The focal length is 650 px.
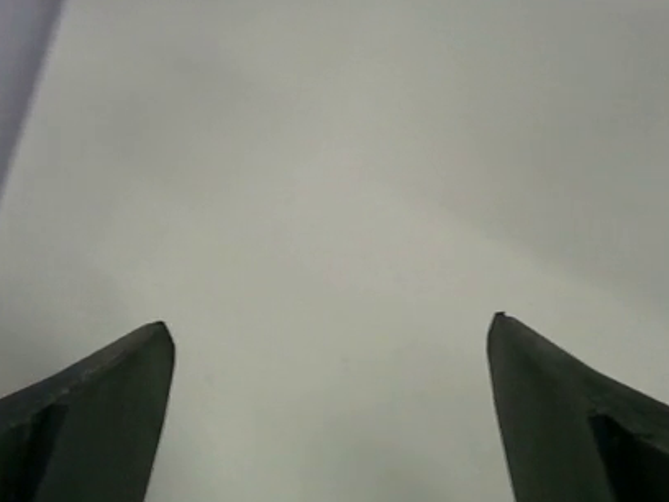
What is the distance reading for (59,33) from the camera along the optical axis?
594 mm

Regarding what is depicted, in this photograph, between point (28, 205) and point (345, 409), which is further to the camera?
point (28, 205)

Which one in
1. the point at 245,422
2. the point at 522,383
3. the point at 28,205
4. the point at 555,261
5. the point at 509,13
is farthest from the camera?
the point at 28,205

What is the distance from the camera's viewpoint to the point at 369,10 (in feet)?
1.203

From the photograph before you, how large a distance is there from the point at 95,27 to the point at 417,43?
0.336m

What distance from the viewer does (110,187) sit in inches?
19.95

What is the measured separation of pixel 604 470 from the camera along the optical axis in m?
0.080

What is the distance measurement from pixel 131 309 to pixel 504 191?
28.7 centimetres

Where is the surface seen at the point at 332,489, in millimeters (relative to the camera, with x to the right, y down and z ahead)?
(-1, 125, 339)

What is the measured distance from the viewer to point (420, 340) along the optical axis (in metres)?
0.319

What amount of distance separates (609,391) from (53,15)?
640 mm

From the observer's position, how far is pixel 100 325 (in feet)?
1.606

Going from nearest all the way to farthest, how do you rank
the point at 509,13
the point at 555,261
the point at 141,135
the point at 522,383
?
the point at 522,383 < the point at 555,261 < the point at 509,13 < the point at 141,135

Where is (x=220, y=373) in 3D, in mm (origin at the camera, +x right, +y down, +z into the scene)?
(-70, 75, 403)

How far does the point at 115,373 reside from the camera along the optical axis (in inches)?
4.51

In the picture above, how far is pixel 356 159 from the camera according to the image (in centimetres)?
35.8

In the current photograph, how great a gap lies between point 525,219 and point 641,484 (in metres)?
0.233

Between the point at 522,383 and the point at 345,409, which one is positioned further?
the point at 345,409

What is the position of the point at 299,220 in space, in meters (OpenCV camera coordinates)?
(-0.020, -0.018, 0.379)

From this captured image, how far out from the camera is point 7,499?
80mm

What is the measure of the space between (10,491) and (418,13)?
320 mm

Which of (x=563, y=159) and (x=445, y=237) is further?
(x=445, y=237)

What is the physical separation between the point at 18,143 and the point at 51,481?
0.608m
